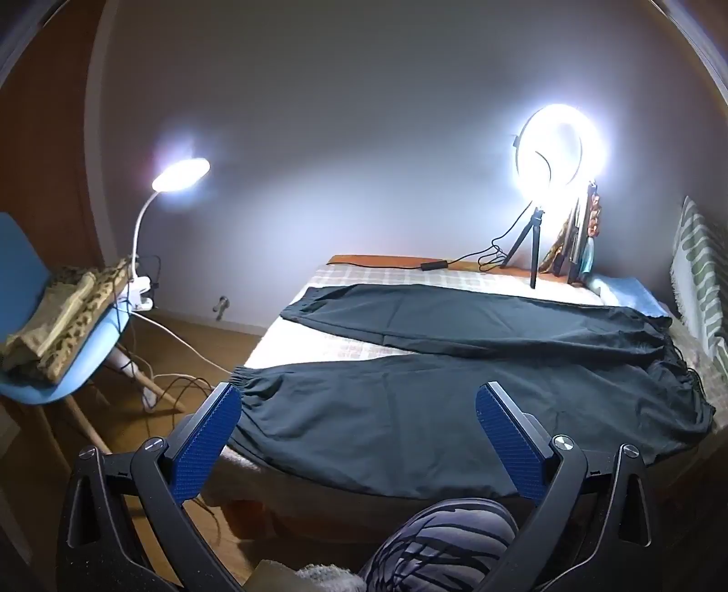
* **the point at (412, 97) z-depth:** 50.7 cm
* **closer to camera (the point at (354, 203) vs the point at (185, 482)):** the point at (185, 482)
* **distance from camera to the point at (569, 301):** 49.2 cm
